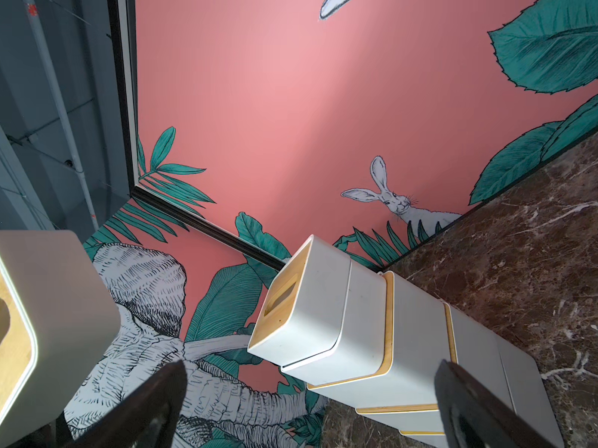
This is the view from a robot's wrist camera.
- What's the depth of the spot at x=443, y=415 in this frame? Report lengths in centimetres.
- approx. 8.6 cm
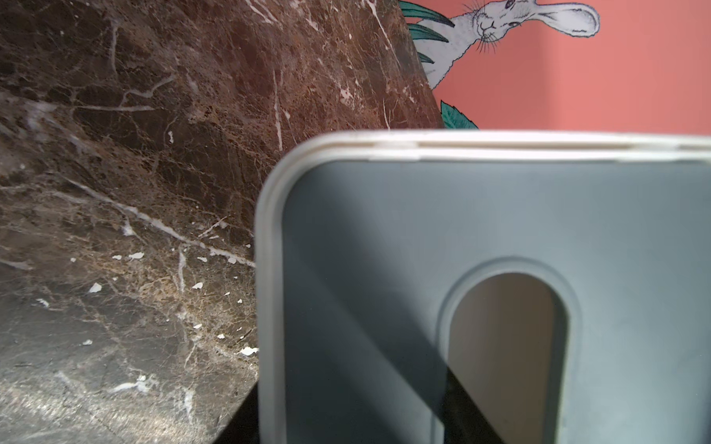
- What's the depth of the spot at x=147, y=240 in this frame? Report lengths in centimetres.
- approx. 21.7 cm
